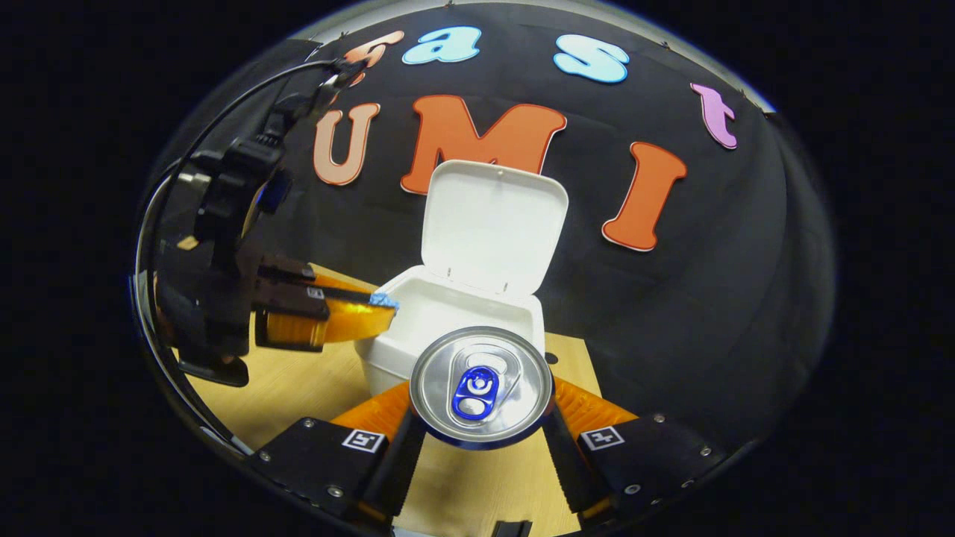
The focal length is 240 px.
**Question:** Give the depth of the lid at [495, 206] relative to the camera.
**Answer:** 30.7 cm

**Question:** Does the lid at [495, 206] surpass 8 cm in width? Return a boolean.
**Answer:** True

